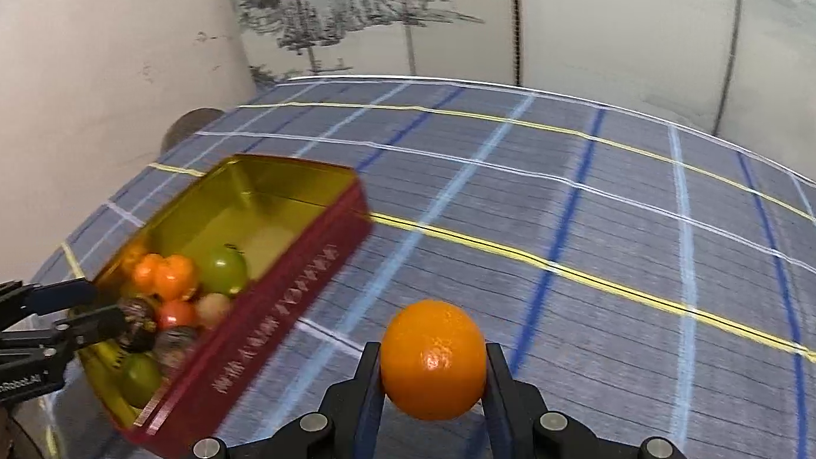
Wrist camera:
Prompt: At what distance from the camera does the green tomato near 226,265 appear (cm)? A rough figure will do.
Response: Around 23 centimetres.

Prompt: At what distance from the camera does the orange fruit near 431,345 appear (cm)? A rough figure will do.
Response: Around 10 centimetres.

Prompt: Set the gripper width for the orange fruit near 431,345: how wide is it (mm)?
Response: 31 millimetres, roughly.

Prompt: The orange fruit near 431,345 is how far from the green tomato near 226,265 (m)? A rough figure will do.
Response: Close to 0.19 metres.

